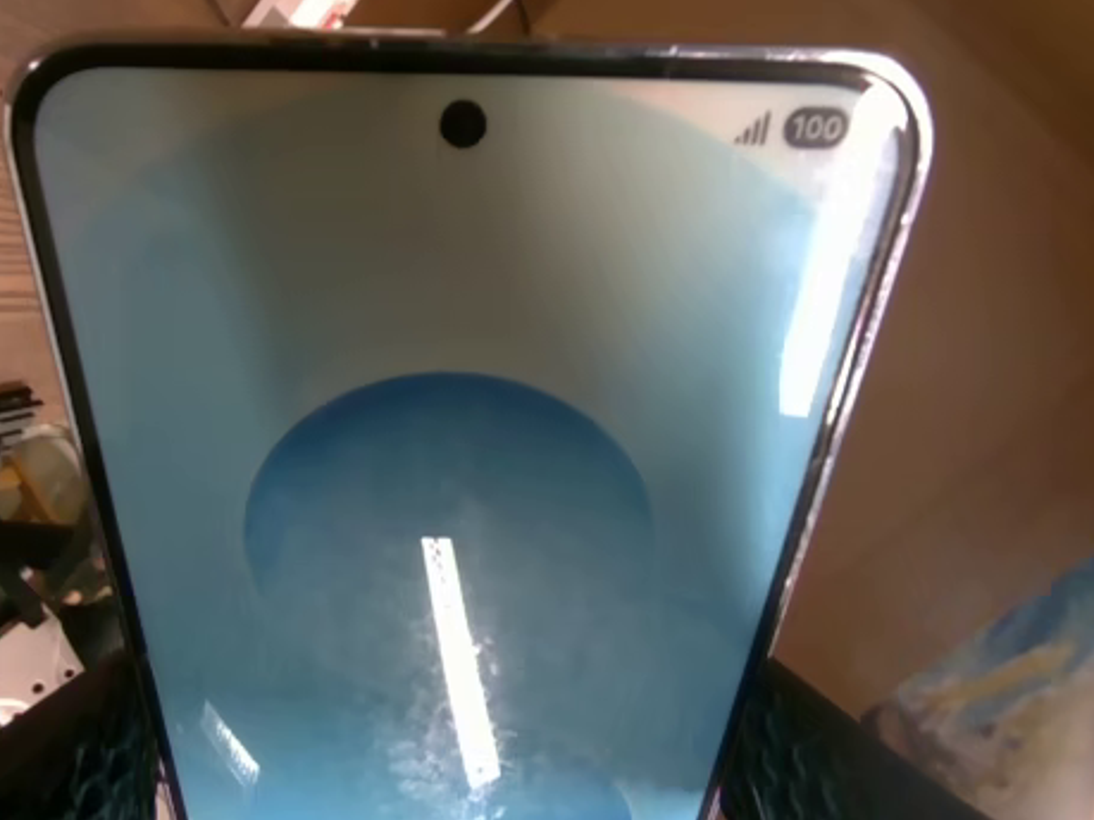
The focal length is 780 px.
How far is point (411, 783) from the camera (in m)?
0.095
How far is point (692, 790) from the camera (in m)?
0.094
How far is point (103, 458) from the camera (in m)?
0.075
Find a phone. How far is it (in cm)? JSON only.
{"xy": [465, 282], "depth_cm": 6.7}
